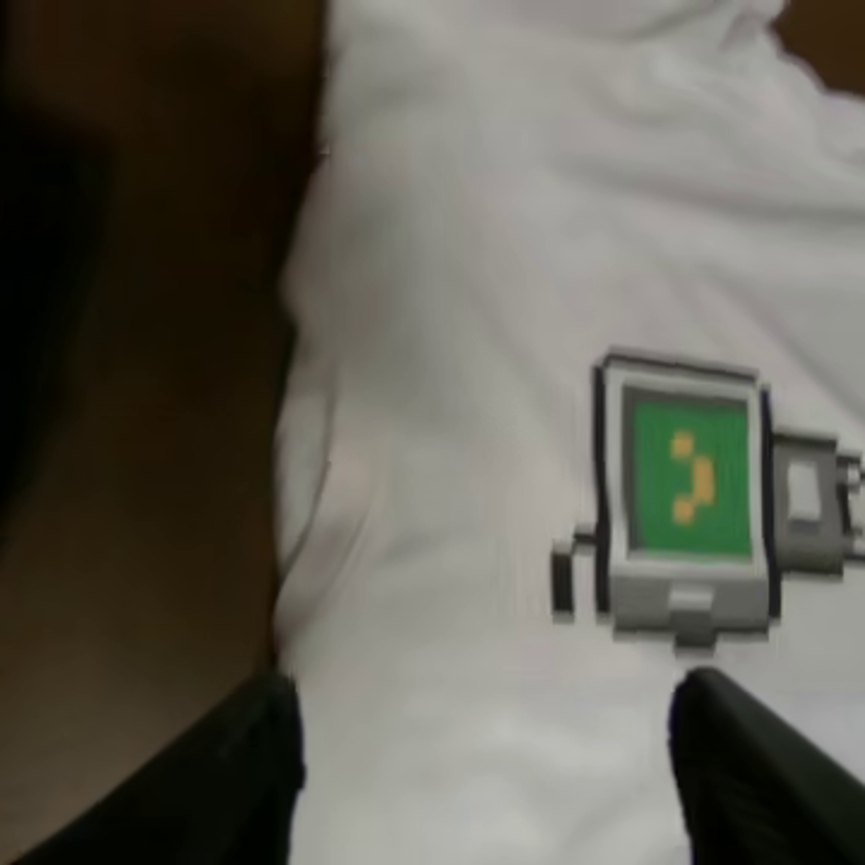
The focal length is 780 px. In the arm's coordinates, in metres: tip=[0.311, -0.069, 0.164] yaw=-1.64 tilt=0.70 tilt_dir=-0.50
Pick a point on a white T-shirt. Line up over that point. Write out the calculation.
White T-shirt: pixel (508, 289)
Spot straight below the gripper: (305, 617)
Gap right in the image ≈ 0.070 m
Gap up in the image ≈ 0.121 m
Image right, in the arm's axes = (cos(yaw), sin(yaw)) = (cos(-1.64), sin(-1.64)) = (-0.069, -0.998)
Image up, in the arm's axes = (-sin(yaw), cos(yaw)) = (0.998, -0.069)
Move = gap right × image right + gap up × image up = 0.070 × (-0.069, -0.998) + 0.121 × (0.998, -0.069) = (0.116, -0.078) m
Goal = tip + move = (0.311, -0.069) + (0.116, -0.078) = (0.427, -0.147) m
Distance to move = √(0.116² + (-0.078)²) = 0.140 m
Lined up before moving (within 0.02 m)? 0.140 ≥ 0.02, so no
